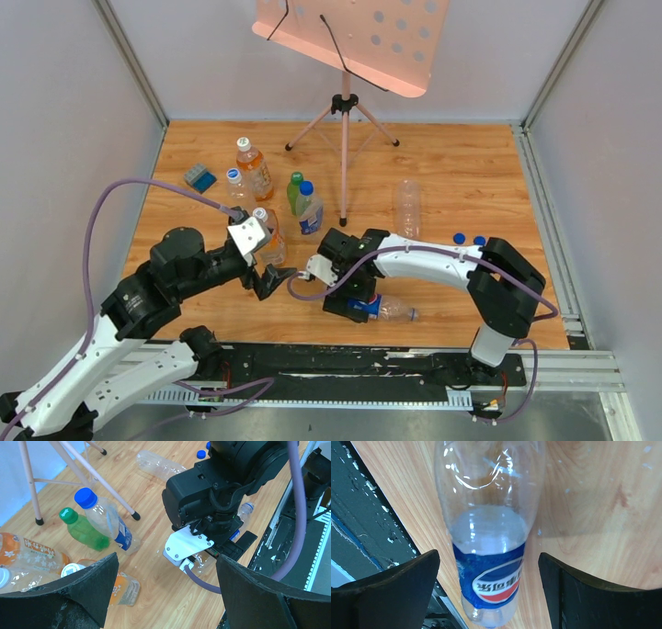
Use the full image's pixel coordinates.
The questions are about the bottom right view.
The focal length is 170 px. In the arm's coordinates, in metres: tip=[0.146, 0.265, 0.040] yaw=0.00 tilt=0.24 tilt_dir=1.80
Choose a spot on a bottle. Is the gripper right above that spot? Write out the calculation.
Bottle: pixel (487, 539)
Going straight down, the gripper lands at: (488, 554)
Error right in the picture ~ 0.002 m
Error up in the picture ~ 0.030 m
Picture right, in the arm's axes = (cos(yaw), sin(yaw)) = (cos(0.00), sin(0.00)) = (1.000, 0.000)
Picture up, in the arm's axes = (-sin(yaw), cos(yaw)) = (0.000, 1.000)
Move = error right * picture right + error up * picture up = 0.002 * (1.000, 0.000) + 0.030 * (0.000, 1.000) = (0.002, 0.030) m
Target = tip + move = (0.146, 0.265) + (0.002, 0.030) = (0.148, 0.295) m
Length of the move = sqrt(0.002**2 + 0.030**2) = 0.030 m
Lined up (within 0.02 m)? 0.030 >= 0.02, so no
